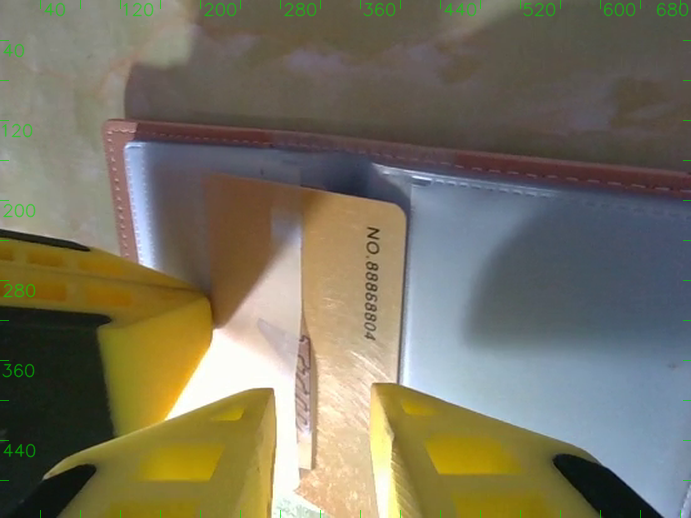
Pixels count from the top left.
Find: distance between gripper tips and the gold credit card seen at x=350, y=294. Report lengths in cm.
about 2.4 cm

